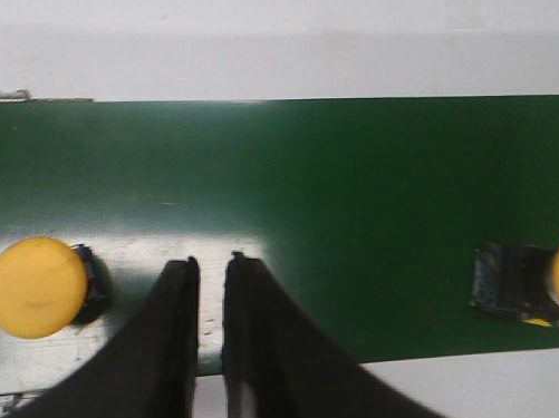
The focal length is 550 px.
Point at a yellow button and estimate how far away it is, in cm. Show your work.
Pixel: (36, 285)
Endpoints: (9, 247), (62, 327)
Apparent span = sqrt((62 - 9)**2 + (327 - 247)**2) = 96 px
Real span ~ 4.1 cm
Distance from the camera = focal length * real span / apparent span = 550 * 4.1 / 96 = 23.5 cm
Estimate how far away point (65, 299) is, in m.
0.227
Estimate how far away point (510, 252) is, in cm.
29.7
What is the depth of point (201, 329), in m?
0.283
